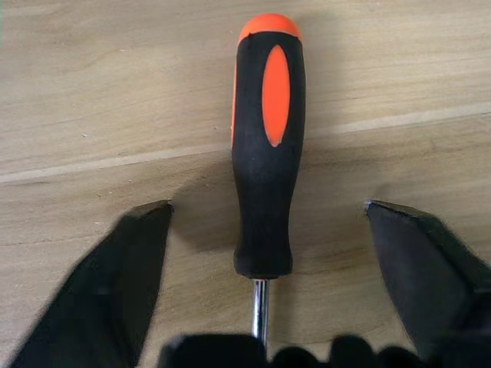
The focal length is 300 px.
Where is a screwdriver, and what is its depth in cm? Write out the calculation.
Pixel: (268, 105)
Edges: (235, 179), (295, 181)
Apparent size = √((295 - 235)² + (181 - 179)²) = 60 px
Physical size ≈ 1.9 cm
Depth = focal length × physical size / apparent size = 300 × 1.9 / 60 = 9.5 cm
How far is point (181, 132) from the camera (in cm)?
11.2
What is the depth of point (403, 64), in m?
0.119
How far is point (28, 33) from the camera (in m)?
0.119
